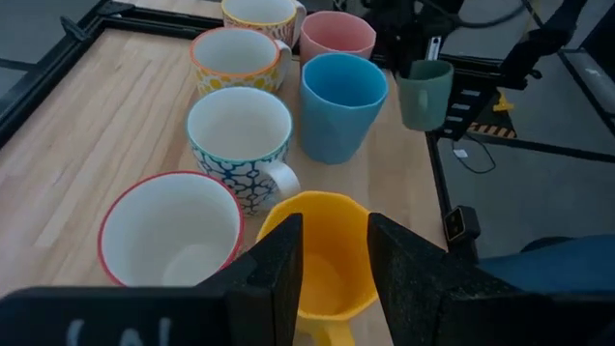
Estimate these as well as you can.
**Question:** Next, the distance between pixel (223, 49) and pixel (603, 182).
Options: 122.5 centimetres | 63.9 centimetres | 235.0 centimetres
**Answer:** 235.0 centimetres

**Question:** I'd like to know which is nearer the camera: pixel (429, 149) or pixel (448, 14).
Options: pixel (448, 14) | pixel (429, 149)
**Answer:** pixel (448, 14)

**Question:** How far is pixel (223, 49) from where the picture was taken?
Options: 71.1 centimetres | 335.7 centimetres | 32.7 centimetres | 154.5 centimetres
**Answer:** 32.7 centimetres

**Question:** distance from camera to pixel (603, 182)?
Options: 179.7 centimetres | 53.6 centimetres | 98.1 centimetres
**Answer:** 179.7 centimetres

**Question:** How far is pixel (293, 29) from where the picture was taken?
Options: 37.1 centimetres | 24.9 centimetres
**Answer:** 37.1 centimetres

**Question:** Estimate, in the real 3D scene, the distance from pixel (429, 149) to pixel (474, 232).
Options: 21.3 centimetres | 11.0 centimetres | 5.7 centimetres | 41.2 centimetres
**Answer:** 21.3 centimetres

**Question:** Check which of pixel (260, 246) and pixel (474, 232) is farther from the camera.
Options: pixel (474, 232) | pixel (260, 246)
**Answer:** pixel (474, 232)

